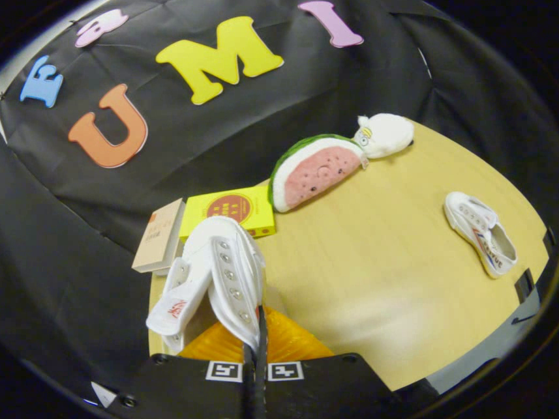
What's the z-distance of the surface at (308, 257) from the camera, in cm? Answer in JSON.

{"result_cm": 47.5}

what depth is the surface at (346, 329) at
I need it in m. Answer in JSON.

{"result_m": 0.309}

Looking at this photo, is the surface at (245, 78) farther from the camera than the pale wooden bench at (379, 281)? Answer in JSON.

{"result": true}

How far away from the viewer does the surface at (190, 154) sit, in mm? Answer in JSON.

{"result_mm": 679}

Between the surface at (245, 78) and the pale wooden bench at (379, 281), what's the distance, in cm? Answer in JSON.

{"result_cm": 75.4}

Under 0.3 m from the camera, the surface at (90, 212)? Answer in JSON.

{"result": false}

